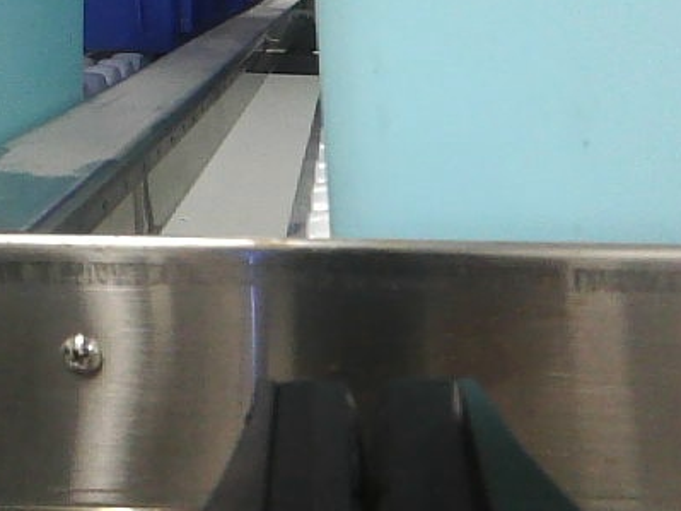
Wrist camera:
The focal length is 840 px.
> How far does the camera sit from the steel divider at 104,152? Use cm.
The camera is 33.8 cm from the steel divider at 104,152.
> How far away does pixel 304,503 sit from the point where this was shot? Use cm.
I'd say 8.6 cm.
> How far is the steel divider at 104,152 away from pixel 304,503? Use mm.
Around 276 mm.
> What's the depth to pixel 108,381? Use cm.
The depth is 21.1 cm.
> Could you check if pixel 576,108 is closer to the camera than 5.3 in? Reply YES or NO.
NO
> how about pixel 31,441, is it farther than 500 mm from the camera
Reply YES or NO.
NO
